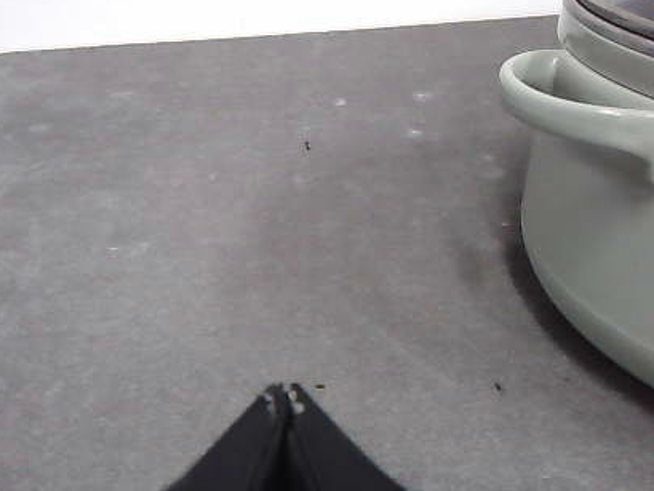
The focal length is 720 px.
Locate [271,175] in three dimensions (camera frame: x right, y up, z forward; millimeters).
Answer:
(-38, 47, 487)

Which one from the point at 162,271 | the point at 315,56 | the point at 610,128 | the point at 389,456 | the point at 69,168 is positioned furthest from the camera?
the point at 315,56

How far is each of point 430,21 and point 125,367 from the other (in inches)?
23.27

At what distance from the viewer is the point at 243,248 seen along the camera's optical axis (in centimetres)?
40.9

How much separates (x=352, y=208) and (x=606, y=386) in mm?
188

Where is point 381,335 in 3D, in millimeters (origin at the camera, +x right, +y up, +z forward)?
(25, -42, 337)

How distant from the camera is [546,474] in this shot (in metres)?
0.27

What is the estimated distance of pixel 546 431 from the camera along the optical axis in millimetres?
284

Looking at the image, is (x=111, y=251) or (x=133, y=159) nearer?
(x=111, y=251)

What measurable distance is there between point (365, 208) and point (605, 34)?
0.20 metres

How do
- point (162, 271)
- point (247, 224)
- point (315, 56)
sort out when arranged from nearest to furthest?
point (162, 271)
point (247, 224)
point (315, 56)

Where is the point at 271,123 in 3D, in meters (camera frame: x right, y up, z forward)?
(-0.044, 0.095, 0.567)

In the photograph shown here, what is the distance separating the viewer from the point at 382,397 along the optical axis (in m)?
0.30

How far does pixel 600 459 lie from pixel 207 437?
14.8 cm

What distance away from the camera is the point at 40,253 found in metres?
0.41

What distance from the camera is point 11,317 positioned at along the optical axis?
0.36 m

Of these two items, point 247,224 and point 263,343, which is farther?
point 247,224

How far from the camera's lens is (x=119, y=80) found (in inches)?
26.77

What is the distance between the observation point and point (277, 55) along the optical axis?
0.72 m

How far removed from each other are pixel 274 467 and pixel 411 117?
477mm

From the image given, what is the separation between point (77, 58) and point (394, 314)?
0.55 meters

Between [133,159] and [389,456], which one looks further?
[133,159]

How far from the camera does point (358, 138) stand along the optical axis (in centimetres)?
53.3
